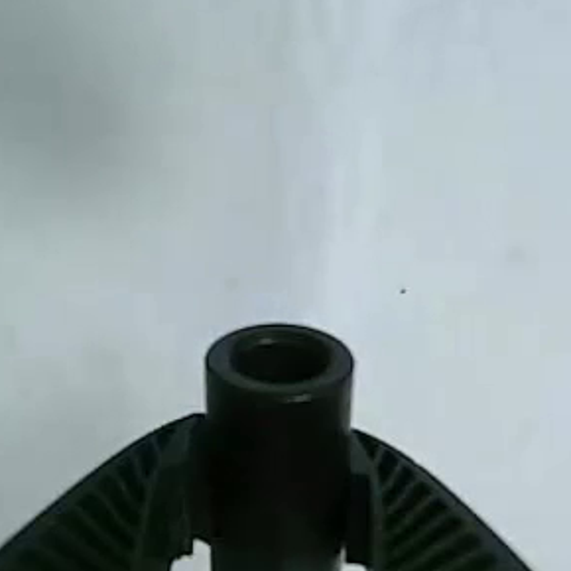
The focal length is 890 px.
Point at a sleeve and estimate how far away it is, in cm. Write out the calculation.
Pixel: (282, 532)
Edge pixels: (200, 464), (353, 477)
Size in the image = √((353 − 200)² + (477 − 464)²) = 154 px
Actual size ≈ 2.3 cm
Distance = focal length × actual size ÷ size in the image = 890 × 2.3 ÷ 154 = 13.3 cm
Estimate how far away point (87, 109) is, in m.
0.183
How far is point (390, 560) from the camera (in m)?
0.106
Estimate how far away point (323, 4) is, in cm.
17.7
